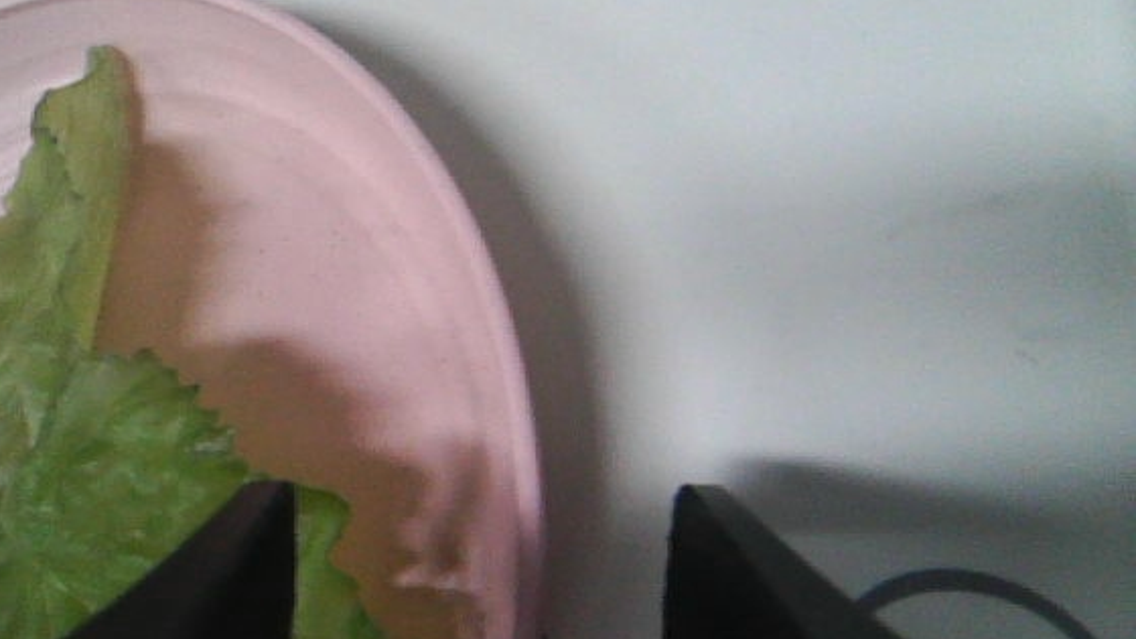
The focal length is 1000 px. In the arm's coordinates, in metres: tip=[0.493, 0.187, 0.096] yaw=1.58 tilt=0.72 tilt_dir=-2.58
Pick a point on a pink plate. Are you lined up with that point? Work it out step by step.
Pink plate: at (305, 266)
Spot straight below the gripper: (505, 555)
Gap right in the picture ≈ -0.045 m
Gap up in the picture ≈ 0.046 m
Picture right, in the arm's axes = (cos(yaw), sin(yaw)) = (cos(1.58), sin(1.58)) = (-0.009, 1.000)
Picture up, in the arm's axes = (-sin(yaw), cos(yaw)) = (-1.000, -0.009)
Move = gap right * picture right + gap up * picture up = -0.045 * (-0.009, 1.000) + 0.046 * (-1.000, -0.009) = (-0.046, -0.045) m
New position = tip + move = (0.493, 0.187) + (-0.046, -0.045) = (0.447, 0.142) m
Distance to move = sqrt((-0.046)^2 + (-0.045)^2) = 0.064 m
Lined up (within 0.02 m)? 0.064 >= 0.02, so no
